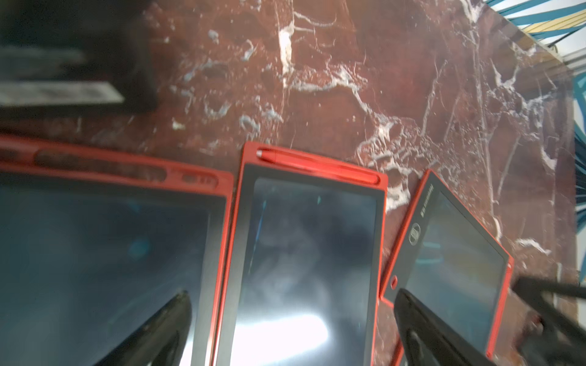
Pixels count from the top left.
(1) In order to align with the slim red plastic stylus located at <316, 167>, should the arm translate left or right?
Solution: Going by the photo, right.
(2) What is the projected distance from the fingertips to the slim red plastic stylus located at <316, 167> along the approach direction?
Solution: Something like 0.099 meters.
